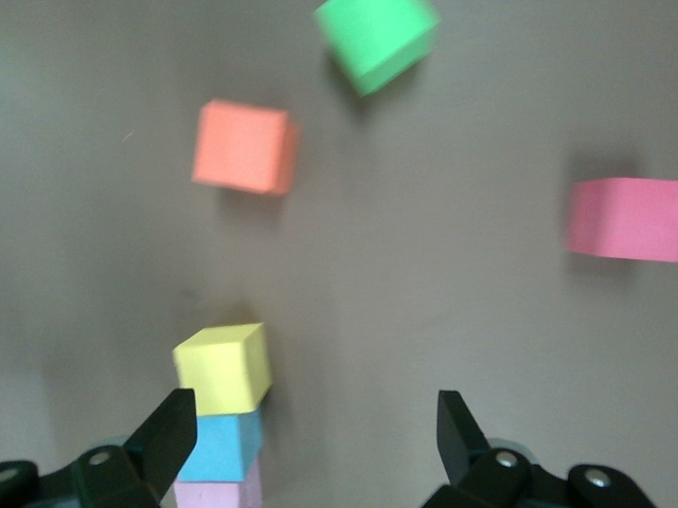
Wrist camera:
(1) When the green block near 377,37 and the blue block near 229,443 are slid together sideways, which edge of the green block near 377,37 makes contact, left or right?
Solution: left
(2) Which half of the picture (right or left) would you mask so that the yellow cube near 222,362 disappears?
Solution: left
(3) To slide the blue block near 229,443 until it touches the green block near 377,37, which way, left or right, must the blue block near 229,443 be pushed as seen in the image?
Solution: right
